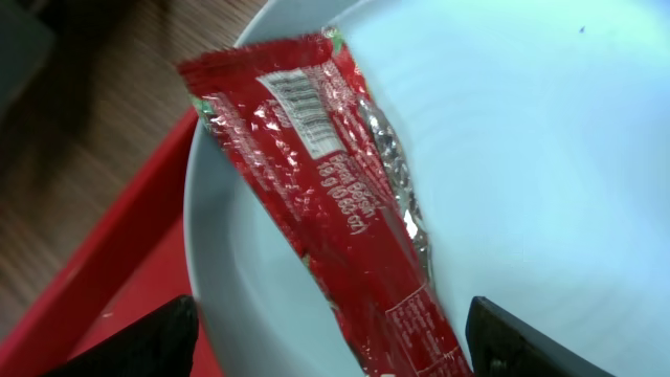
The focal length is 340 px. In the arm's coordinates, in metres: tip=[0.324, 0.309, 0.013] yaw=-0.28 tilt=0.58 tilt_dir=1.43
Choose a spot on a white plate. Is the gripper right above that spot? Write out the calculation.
White plate: pixel (519, 84)
Spot straight below the gripper: (334, 304)
Offset right in the image ≈ 0.064 m
Offset up in the image ≈ 0.074 m
Image right, in the arm's axes = (cos(yaw), sin(yaw)) = (cos(-0.28), sin(-0.28)) = (0.961, -0.276)
Image up, in the arm's axes = (-sin(yaw), cos(yaw)) = (0.276, 0.961)
Move = offset right × image right + offset up × image up = 0.064 × (0.961, -0.276) + 0.074 × (0.276, 0.961) = (0.082, 0.053) m
Goal = tip + move = (0.324, 0.309) + (0.082, 0.053) = (0.406, 0.362) m
Length of the move = √(0.082² + 0.053²) = 0.098 m
Lined up (within 0.02 m)? 0.098 ≥ 0.02, so no
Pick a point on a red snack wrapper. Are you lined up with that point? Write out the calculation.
Red snack wrapper: pixel (277, 88)
Spot straight below the gripper: (334, 304)
Offset right in the image ≈ -0.017 m
Offset up in the image ≈ 0.067 m
Image right, in the arm's axes = (cos(yaw), sin(yaw)) = (cos(-0.28), sin(-0.28)) = (0.961, -0.276)
Image up, in the arm's axes = (-sin(yaw), cos(yaw)) = (0.276, 0.961)
Move = offset right × image right + offset up × image up = -0.017 × (0.961, -0.276) + 0.067 × (0.276, 0.961) = (0.002, 0.069) m
Goal = tip + move = (0.324, 0.309) + (0.002, 0.069) = (0.326, 0.378) m
Length of the move = √(0.002² + 0.069²) = 0.069 m
Lined up (within 0.02 m)? 0.069 ≥ 0.02, so no
